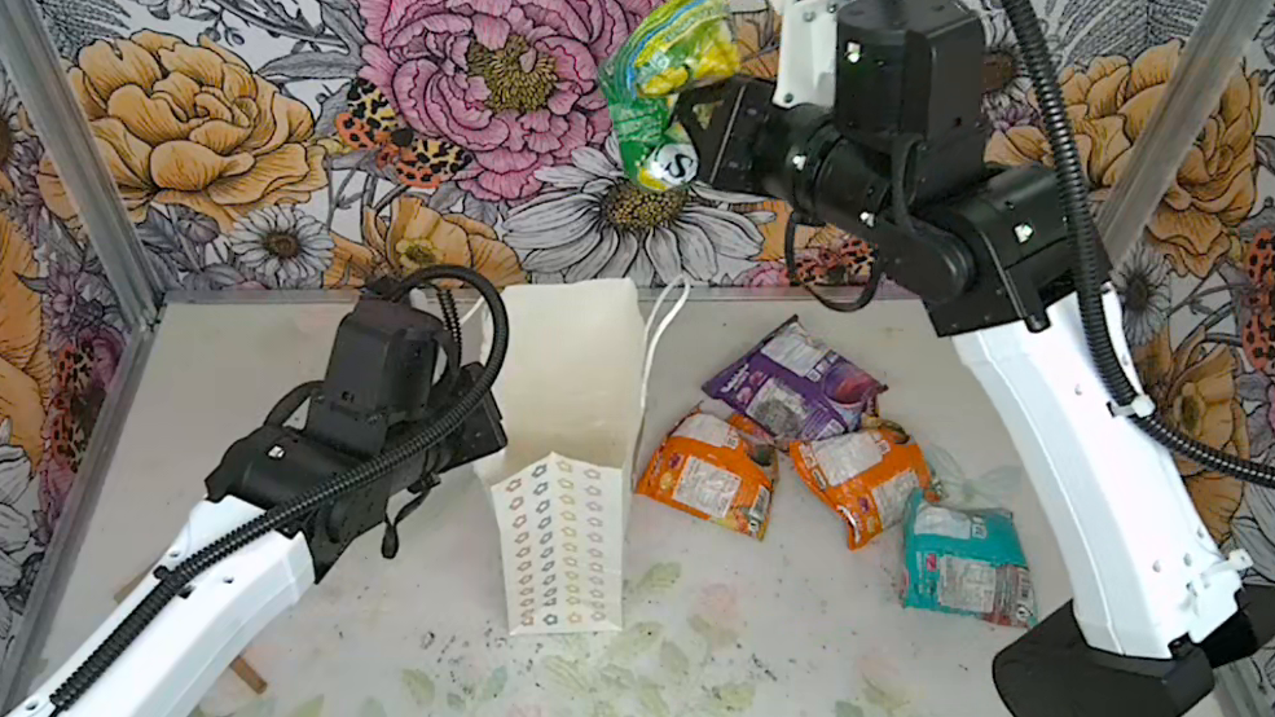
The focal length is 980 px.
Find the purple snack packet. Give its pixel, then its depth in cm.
(795, 386), 105.4 cm
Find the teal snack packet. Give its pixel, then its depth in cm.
(949, 562), 95.0 cm
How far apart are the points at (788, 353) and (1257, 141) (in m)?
0.494
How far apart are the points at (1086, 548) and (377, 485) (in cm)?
37.8
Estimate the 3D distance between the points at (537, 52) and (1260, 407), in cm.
80.1
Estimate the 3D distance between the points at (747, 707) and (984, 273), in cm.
56.4
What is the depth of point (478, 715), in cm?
89.6
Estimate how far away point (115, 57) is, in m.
1.023
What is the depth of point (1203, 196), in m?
1.048
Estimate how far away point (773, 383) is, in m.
1.070
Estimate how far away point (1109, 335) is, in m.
0.467
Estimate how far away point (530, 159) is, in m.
1.116
